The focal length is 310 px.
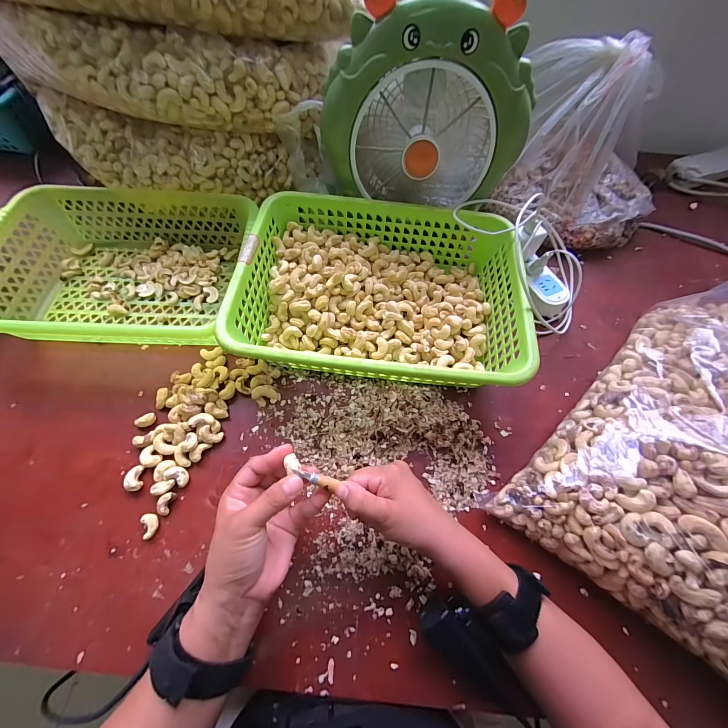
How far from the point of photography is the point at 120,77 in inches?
14.06

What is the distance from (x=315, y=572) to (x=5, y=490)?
0.347 m

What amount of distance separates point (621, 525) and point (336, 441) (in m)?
0.282

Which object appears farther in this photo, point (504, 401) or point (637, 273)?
point (637, 273)

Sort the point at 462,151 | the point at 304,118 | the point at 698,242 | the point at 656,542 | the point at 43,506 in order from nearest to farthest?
the point at 656,542, the point at 43,506, the point at 304,118, the point at 462,151, the point at 698,242

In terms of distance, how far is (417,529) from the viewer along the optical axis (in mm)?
251

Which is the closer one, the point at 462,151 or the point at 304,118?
the point at 304,118

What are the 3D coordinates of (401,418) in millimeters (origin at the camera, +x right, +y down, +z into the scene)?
(46, 66, 374)

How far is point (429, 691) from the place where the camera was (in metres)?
0.275

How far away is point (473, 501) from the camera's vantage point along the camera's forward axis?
1.129 ft

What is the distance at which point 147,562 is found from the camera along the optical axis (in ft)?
1.002

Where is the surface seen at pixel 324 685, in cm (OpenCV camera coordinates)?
(-3.5, 28.5, 27.1)

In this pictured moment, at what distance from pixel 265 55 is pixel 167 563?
586 mm

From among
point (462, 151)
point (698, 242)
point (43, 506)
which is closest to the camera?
point (43, 506)

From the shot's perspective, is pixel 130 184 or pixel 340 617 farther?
pixel 130 184

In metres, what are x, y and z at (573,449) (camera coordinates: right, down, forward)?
(0.219, 0.090, 0.320)

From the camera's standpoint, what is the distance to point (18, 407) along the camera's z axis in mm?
376

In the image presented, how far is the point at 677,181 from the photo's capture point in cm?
62.4

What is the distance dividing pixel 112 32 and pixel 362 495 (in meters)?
0.571

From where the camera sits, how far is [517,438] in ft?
1.270

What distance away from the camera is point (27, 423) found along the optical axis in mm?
366

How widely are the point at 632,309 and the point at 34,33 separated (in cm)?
86.0

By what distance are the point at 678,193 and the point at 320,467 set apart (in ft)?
2.850
